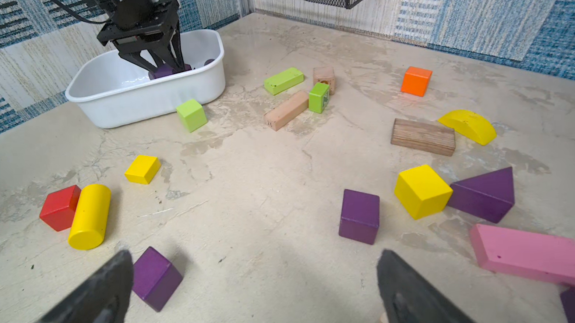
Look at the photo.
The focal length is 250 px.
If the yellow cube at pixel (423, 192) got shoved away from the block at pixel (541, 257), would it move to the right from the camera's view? no
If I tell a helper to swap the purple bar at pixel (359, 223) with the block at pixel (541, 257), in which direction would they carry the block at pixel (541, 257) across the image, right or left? left
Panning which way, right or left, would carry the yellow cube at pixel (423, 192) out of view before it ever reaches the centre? left
